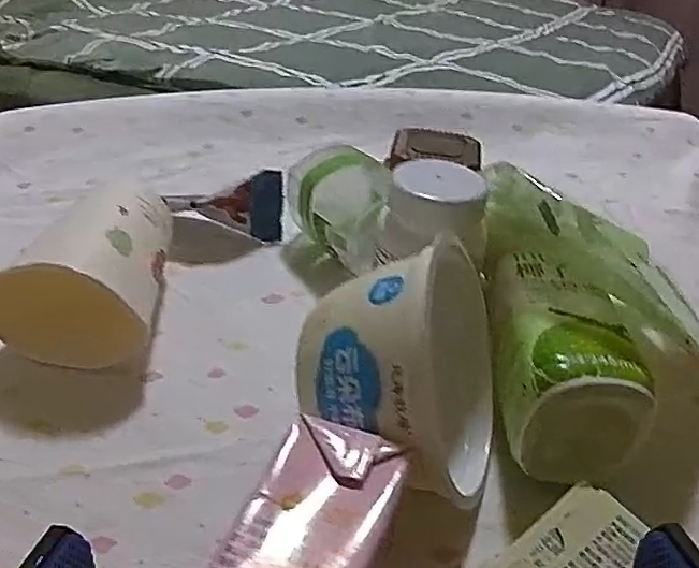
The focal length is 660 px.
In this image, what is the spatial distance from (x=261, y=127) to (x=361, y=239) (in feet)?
0.653

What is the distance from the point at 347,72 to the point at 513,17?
859mm

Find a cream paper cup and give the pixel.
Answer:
(81, 290)

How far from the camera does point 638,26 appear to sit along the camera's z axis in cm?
195.7

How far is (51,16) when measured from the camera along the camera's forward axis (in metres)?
1.667

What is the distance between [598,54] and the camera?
1.524 metres

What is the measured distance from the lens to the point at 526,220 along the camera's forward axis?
0.252 m

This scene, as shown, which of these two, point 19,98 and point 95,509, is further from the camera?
point 19,98

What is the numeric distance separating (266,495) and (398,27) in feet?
5.249

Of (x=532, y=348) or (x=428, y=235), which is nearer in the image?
(x=532, y=348)

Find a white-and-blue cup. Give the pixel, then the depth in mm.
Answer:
[397,366], 190 mm

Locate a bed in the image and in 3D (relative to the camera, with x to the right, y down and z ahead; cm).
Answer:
(295, 23), at (-13.6, -66.9, 159.4)

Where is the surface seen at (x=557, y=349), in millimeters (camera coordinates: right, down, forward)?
(72, 22, 221)

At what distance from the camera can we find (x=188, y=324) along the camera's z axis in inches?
12.12

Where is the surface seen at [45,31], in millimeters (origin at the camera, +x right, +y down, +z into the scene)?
(-808, -696, 1554)

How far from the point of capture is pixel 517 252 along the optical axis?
0.260 metres

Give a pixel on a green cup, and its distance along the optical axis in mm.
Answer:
(563, 378), 212 mm

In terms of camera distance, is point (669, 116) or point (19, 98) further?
point (19, 98)

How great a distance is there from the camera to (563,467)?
0.224 meters

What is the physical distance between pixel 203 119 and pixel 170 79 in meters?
0.791

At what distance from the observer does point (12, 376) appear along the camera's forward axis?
0.272 meters
